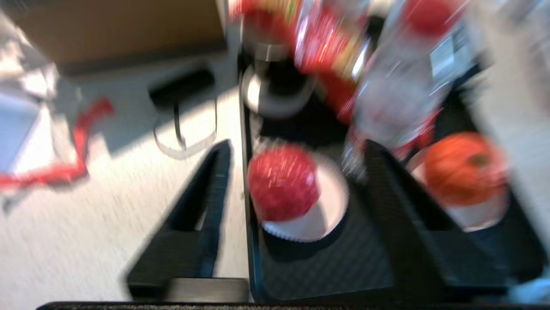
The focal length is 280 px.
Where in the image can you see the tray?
[327, 266]

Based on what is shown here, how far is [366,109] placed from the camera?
0.234 m

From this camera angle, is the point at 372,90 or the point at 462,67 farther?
the point at 462,67

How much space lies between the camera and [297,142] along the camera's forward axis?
1.231 feet

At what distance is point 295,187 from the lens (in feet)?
0.873

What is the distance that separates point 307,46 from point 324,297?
10.58 inches

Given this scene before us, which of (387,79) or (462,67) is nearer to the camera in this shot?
(387,79)

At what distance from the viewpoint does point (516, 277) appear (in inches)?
10.83

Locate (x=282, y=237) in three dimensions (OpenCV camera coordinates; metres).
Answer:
(0.009, 0.093, 0.317)

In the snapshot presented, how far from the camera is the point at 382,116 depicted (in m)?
0.227

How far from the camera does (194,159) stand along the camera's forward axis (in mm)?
375

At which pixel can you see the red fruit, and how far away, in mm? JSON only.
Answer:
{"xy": [281, 181], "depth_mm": 265}

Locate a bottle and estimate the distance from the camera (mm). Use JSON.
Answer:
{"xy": [395, 99], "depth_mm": 211}

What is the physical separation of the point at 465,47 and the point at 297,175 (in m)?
0.290

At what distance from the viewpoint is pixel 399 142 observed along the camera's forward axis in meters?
0.246

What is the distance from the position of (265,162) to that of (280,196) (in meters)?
0.037

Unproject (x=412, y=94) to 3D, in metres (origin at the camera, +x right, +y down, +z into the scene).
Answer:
(0.103, -0.046, 0.205)

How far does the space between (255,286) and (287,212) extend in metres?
0.090

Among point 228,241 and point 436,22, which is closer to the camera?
point 436,22

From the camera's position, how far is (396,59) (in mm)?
191
